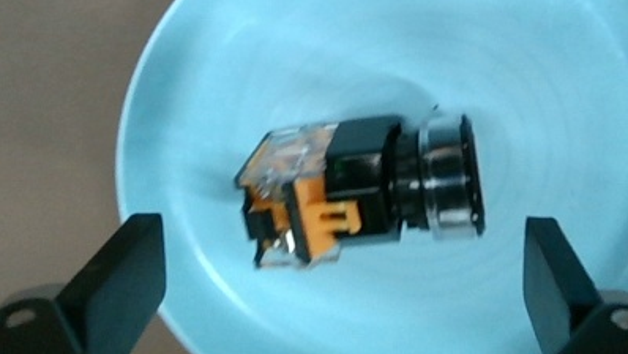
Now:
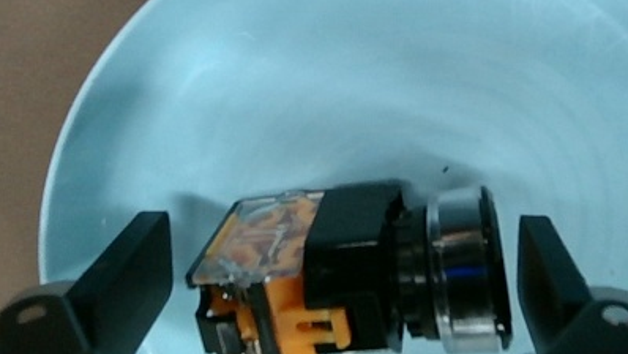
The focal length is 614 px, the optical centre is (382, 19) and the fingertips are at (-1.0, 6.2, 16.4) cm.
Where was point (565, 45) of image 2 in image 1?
[532, 5]
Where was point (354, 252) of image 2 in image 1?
[363, 162]
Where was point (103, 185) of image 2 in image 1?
[164, 120]
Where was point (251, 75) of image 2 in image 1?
[279, 31]
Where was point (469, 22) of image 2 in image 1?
out of view
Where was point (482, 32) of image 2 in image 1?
out of view
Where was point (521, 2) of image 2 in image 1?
out of view
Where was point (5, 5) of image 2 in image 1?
out of view
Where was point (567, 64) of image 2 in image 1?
[533, 21]
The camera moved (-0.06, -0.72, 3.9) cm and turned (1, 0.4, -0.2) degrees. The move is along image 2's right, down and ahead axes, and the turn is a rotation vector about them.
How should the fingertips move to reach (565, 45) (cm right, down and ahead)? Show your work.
In image 1: (532, 5)
Lens distortion: small
With the camera's turn undone = (532, 5) rotated by (-1, -0.4, 0.2) degrees = (527, 16)
Parallax in x = 527 − 565 = -38 px
Pixels from centre = 527 − 382 = 145 px
Depth = (focal length × move right − pixels from centre × move ahead) / parallax = (614 × (-0.06) − 145 × 3.9) / (-38) = (-36.84 − 565.5) / (-38) = -602.34 / (-38) = 15.9 cm
Right of the camera = (x − centre x) × depth / focal length = (565 − 382) × 15.9 / 614 = 4.7 cm
Down from the camera = (y − centre y) × depth / focal length = (45 − 19) × 15.9 / 614 = 0.7 cm
Offset = (right, down, depth) − fingertips = (4.7, 0.7, 15.9) − (-1.0, 6.2, 16.4) = (5.7, -5.5, -0.5) cm
Is that point where the fingertips would close? no
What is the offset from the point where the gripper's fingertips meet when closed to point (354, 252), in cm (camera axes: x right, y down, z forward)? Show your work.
In image 1: (363, 162)
Lens distortion: small
With the camera's turn undone = (363, 162) rotated by (-1, -0.4, 0.2) degrees = (358, 173)
Parallax in y = 173 − 252 = -79 px
Pixels from centre = 173 − 19 = 154 px
Depth = (focal length × move down − pixels from centre × move ahead) / parallax = (614 × (-0.72) − 154 × 3.9) / (-79) = (-442.08 − 600.6) / (-79) = -1042.68 / (-79) = 13.2 cm
Right of the camera = (x − centre x) × depth / focal length = (354 − 382) × 13.2 / 614 = -0.6 cm
Down from the camera = (y − centre y) × depth / focal length = (252 − 19) × 13.2 / 614 = 5.0 cm
Offset = (right, down, depth) − fingertips = (-0.6, 5.0, 13.2) − (-1.0, 6.2, 16.4) = (0.4, -1.2, -3.2) cm
Is that point where the fingertips would close? maybe
